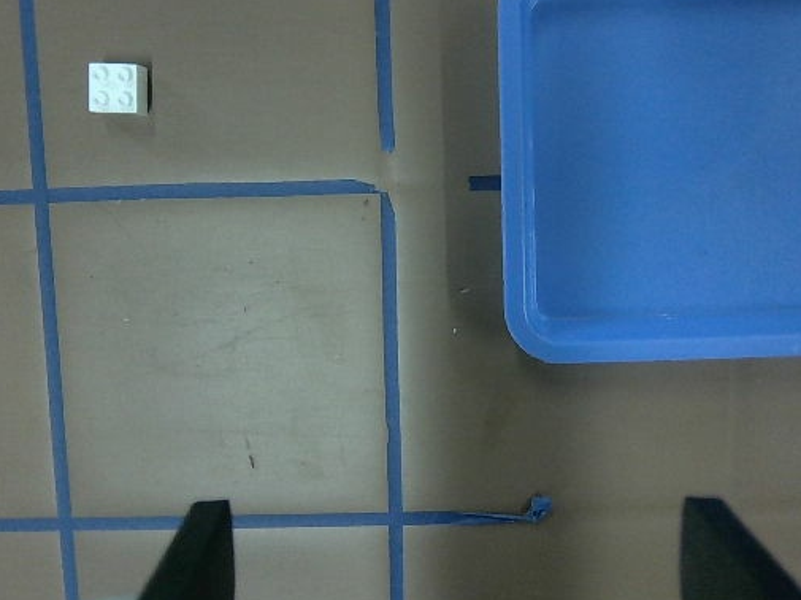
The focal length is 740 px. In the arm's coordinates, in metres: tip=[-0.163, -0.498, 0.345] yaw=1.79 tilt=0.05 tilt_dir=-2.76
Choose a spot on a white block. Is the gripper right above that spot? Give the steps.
White block: pixel (119, 84)
Spot straight below the gripper: (430, 292)
Gap right in the image ≈ -0.202 m
Gap up in the image ≈ 0.144 m
Image right, in the arm's axes = (cos(yaw), sin(yaw)) = (cos(1.79), sin(1.79)) = (-0.217, 0.976)
Image up, in the arm's axes = (-sin(yaw), cos(yaw)) = (-0.976, -0.217)
Move = gap right × image right + gap up × image up = -0.202 × (-0.217, 0.976) + 0.144 × (-0.976, -0.217) = (-0.097, -0.228) m
Target = tip + move = (-0.163, -0.498) + (-0.097, -0.228) = (-0.260, -0.726) m
Distance to move = √((-0.097)² + (-0.228)²) = 0.248 m
Lined up (within 0.02 m)? 0.248 ≥ 0.02, so no
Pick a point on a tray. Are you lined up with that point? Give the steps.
Tray: pixel (705, 92)
Spot straight below the gripper: (430, 292)
Gap right in the image ≈ 0.186 m
Gap up in the image ≈ 0.133 m
Image right, in the arm's axes = (cos(yaw), sin(yaw)) = (cos(1.79), sin(1.79)) = (-0.217, 0.976)
Image up, in the arm's axes = (-sin(yaw), cos(yaw)) = (-0.976, -0.217)
Move = gap right × image right + gap up × image up = 0.186 × (-0.217, 0.976) + 0.133 × (-0.976, -0.217) = (-0.170, 0.153) m
Target = tip + move = (-0.163, -0.498) + (-0.170, 0.153) = (-0.333, -0.345) m
Distance to move = √((-0.170)² + 0.153²) = 0.229 m
Lined up (within 0.02 m)? 0.229 ≥ 0.02, so no
